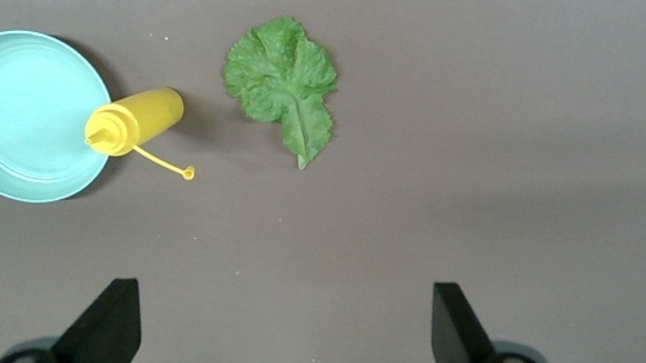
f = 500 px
Side of the yellow squeeze bottle located at [120, 125] with respect to the end effector: left or right? Answer in JSON.
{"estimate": "left"}
the move, not forward, that aims the claw at the green lettuce leaf located at [278, 71]? (in inches) Answer in JSON. Count right and up as positive.
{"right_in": -1.4, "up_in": 2.3}
What is the remaining forward travel for the fingers to reach the green lettuce leaf located at [278, 71]? (in inches) Answer in JSON.
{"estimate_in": 15.9}
